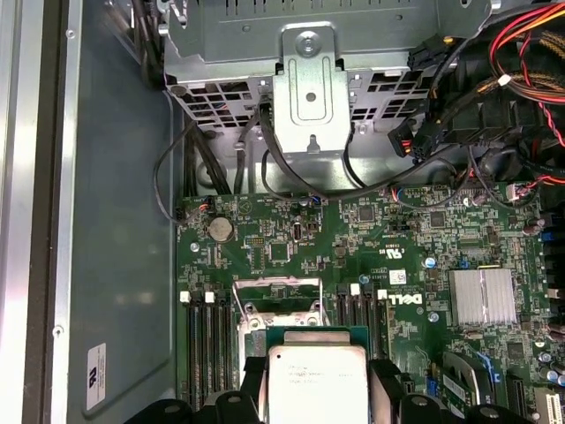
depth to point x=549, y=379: 26.9 centimetres
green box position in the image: Can't see any green box
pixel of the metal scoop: No metal scoop in view
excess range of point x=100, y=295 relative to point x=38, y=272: 4.0 centimetres
